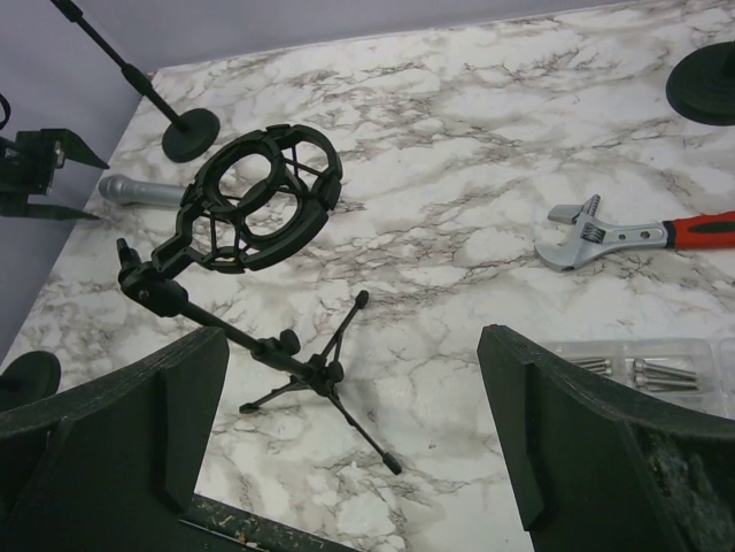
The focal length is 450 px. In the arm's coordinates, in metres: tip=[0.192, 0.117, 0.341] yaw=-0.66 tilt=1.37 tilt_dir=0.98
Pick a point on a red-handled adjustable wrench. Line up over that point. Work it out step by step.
Red-handled adjustable wrench: at (643, 236)
Going straight down, the gripper lands at: (478, 452)
Error right in the image ~ 0.193 m
Error up in the image ~ 0.197 m
Image right, in the arm's axes = (cos(yaw), sin(yaw)) = (cos(-0.66), sin(-0.66)) = (0.790, -0.613)
Image up, in the arm's axes = (-sin(yaw), cos(yaw)) = (0.613, 0.790)
Move = error right * image right + error up * image up = 0.193 * (0.790, -0.613) + 0.197 * (0.613, 0.790) = (0.273, 0.037) m
Goal = tip + move = (0.192, 0.117) + (0.273, 0.037) = (0.465, 0.154) m
Distance to move = sqrt(0.273**2 + 0.037**2) = 0.275 m
Lined up to begin with (within 0.02 m)? 0.275 >= 0.02, so no
